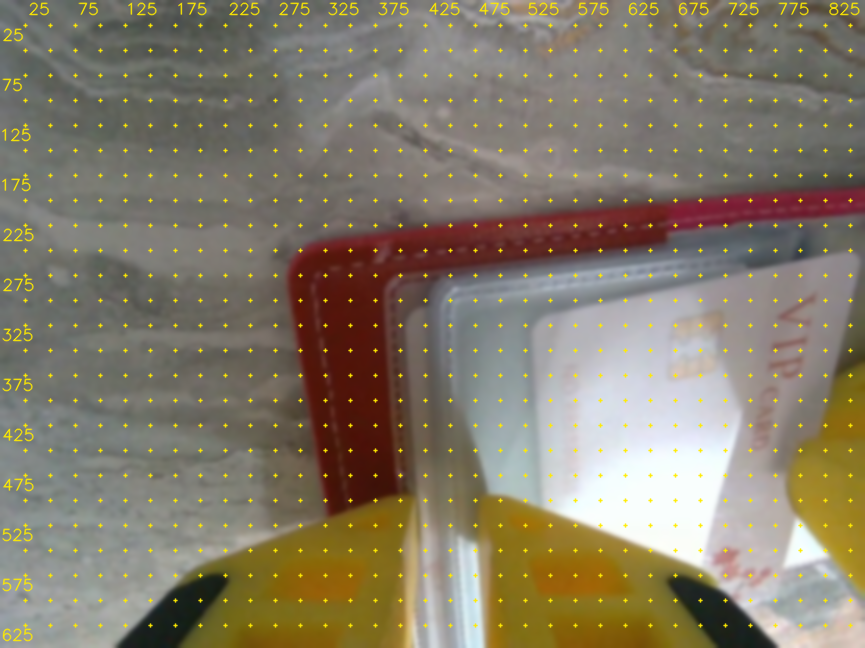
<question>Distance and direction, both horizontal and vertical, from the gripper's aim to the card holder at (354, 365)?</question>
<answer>1.4 cm to the left; 3.2 cm up.</answer>
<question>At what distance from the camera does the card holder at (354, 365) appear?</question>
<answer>8.0 cm.</answer>
